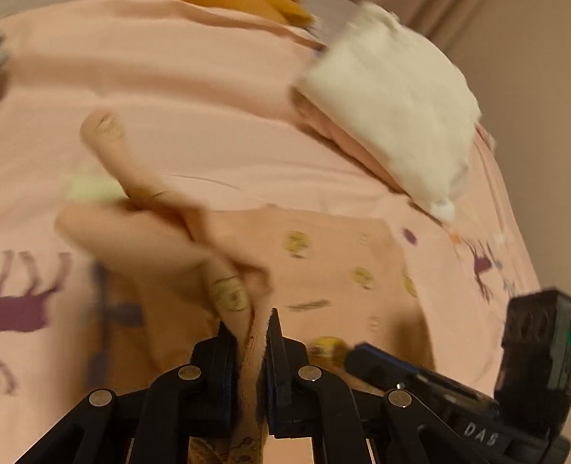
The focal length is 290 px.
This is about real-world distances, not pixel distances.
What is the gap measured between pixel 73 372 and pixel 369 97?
35.9 centimetres

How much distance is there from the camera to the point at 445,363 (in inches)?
9.70

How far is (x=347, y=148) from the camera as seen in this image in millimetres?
335

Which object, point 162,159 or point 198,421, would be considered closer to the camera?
point 198,421

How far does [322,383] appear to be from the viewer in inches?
2.85

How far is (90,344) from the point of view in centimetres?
13.3

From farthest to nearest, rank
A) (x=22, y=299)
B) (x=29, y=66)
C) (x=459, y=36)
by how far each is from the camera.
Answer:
1. (x=459, y=36)
2. (x=29, y=66)
3. (x=22, y=299)

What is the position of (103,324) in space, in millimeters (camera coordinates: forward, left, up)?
(143, 105, -54)

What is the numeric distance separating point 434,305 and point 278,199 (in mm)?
197

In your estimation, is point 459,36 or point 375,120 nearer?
point 375,120

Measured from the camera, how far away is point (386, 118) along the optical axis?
305 millimetres

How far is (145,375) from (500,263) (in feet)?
1.719

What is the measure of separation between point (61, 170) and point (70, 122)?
0.064 meters

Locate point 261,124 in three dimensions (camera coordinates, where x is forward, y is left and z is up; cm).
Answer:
(30.4, 2.4, 11.6)

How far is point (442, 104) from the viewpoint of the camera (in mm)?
309

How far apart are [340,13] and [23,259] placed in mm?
807

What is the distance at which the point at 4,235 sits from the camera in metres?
0.137

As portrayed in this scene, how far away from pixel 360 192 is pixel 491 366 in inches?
11.17

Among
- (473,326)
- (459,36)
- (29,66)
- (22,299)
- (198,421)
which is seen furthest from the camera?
(459,36)

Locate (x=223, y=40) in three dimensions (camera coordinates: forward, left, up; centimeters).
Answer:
(28.0, 6.4, 21.9)

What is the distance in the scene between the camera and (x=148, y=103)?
0.856 ft

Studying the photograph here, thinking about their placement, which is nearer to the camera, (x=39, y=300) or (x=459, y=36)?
(x=39, y=300)

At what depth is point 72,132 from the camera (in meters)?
0.207
